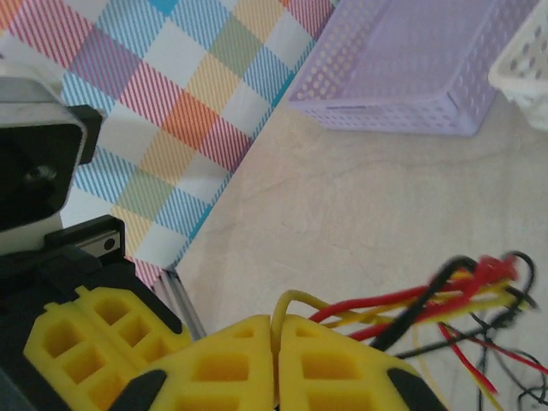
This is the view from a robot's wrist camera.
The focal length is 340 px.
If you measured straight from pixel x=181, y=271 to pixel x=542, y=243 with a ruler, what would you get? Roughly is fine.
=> Close to 58 centimetres.
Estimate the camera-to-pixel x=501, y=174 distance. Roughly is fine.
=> Pixel x=501, y=174 sits about 30 centimetres away.
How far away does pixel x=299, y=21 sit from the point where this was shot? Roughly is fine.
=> That's 72 centimetres.
